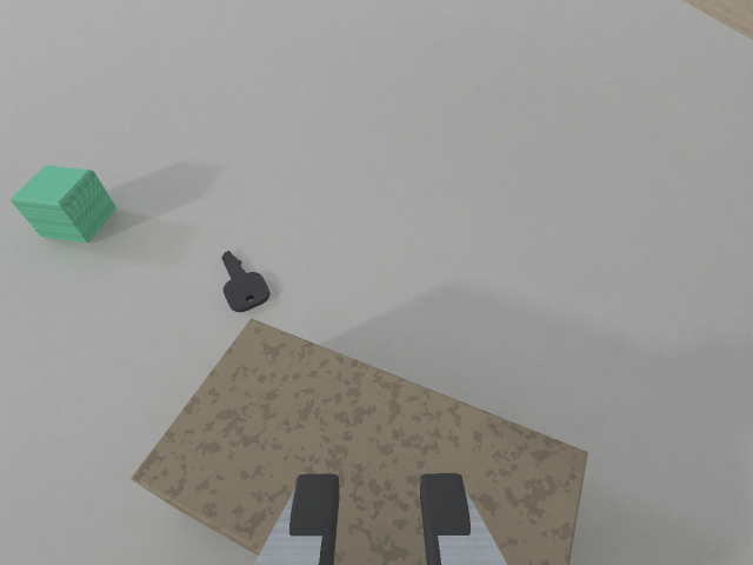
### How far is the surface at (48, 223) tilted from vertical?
0°

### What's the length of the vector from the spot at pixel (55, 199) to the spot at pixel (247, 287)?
10.8 centimeters

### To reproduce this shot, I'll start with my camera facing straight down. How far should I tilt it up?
39°

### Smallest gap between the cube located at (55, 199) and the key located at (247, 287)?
7.8 centimeters

